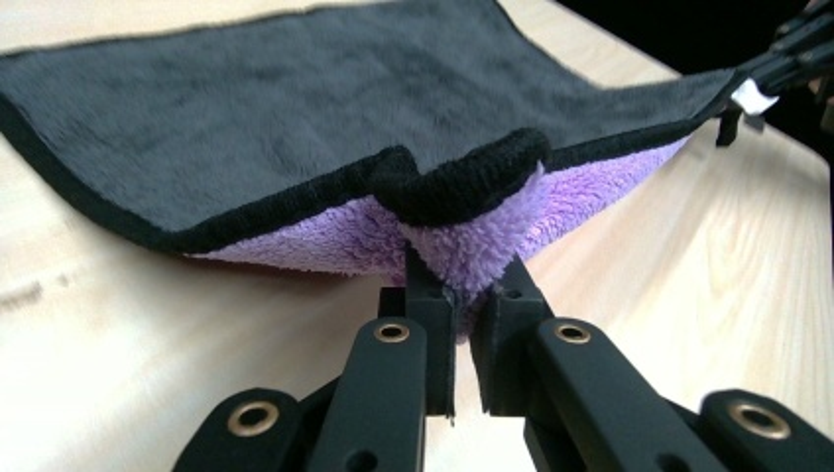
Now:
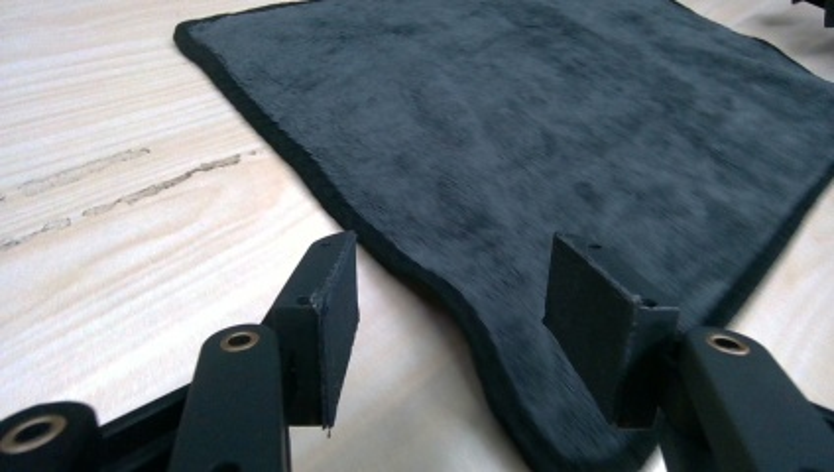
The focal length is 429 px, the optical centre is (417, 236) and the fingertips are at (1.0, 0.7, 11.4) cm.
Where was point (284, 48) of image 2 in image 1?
[116, 97]
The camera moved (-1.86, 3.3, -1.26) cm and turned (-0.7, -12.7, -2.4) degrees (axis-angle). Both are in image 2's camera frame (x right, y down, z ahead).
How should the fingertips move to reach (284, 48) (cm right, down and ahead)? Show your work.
In image 1: (116, 97)
Lens distortion: small
Corrected for the turn = (116, 97) rotated by (0.7, 12.7, 2.4) degrees = (245, 98)
Disparity in y = 98 - 48 = 50 px
Pixels from centre = 98 - 236 = -138 px
Depth = (focal length * move down - pixels from centre * move ahead) / disparity = (429 * 3.3 - (-138) * (-1.26)) / 50 = (1415.7 - 173.88) / 50 = 1241.82 / 50 = 24.8 cm
Right of the camera: about -7.7 cm
Down from the camera: about -11.0 cm
Offset = (right, down, depth) - fingertips = (-7.7, -11.0, 24.8) - (1.0, 0.7, 11.4) = (-8.7, -11.7, 13.4) cm
Between the fingers? no
